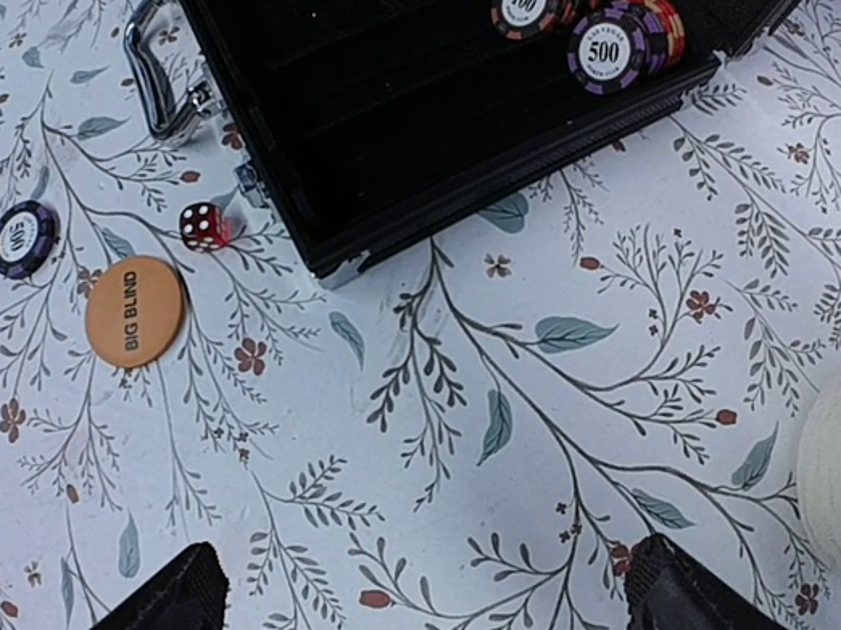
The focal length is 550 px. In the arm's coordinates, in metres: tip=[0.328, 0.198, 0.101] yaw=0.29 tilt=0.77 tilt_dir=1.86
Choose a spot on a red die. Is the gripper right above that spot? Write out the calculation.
Red die: pixel (203, 227)
Going straight down, the gripper lands at: (428, 528)
Gap right in the picture ~ -0.086 m
Gap up in the picture ~ 0.113 m
Picture right, in the arm's axes = (cos(yaw), sin(yaw)) = (cos(0.29), sin(0.29)) = (0.958, 0.286)
Picture up, in the arm's axes = (-sin(yaw), cos(yaw)) = (-0.286, 0.958)
Move = gap right * picture right + gap up * picture up = -0.086 * (0.958, 0.286) + 0.113 * (-0.286, 0.958) = (-0.115, 0.084) m
Target = tip + move = (0.328, 0.198) + (-0.115, 0.084) = (0.213, 0.282) m
Distance to move = sqrt((-0.115)**2 + 0.084**2) = 0.142 m
Lined up (within 0.02 m)? 0.142 >= 0.02, so no
